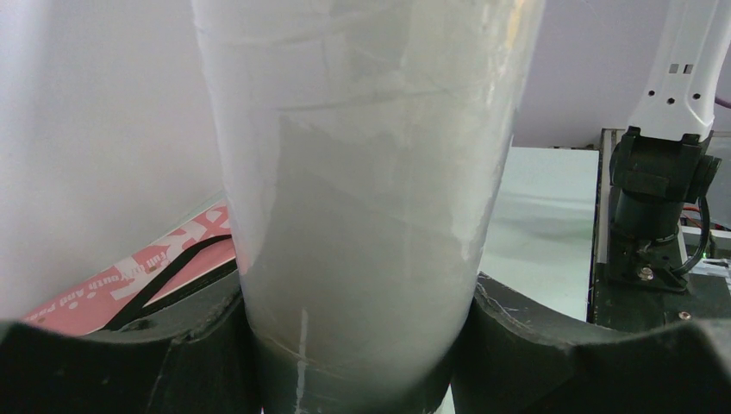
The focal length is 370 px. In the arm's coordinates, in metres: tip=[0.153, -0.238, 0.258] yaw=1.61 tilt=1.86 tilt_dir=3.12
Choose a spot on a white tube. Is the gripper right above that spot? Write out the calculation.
White tube: at (366, 90)
Going straight down, the gripper lands: below the picture
Offset right in the picture ≈ 0.018 m
Offset up in the picture ≈ -0.059 m, ignoring height (the point only appears above the landing spot because of the viewpoint)
Picture right, in the arm's axes = (cos(yaw), sin(yaw)) = (cos(1.61), sin(1.61)) = (-0.039, 0.999)
Picture up, in the arm's axes = (-sin(yaw), cos(yaw)) = (-0.999, -0.039)
Move = offset right × picture right + offset up × picture up = 0.018 × (-0.039, 0.999) + (-0.059) × (-0.999, -0.039) = (0.058, 0.020) m
Goal = tip + move = (0.153, -0.238) + (0.058, 0.020) = (0.211, -0.218) m
Distance to move = √(0.058² + 0.020²) = 0.061 m
Lined up (within 0.02 m)? 0.061 ≥ 0.02, so no
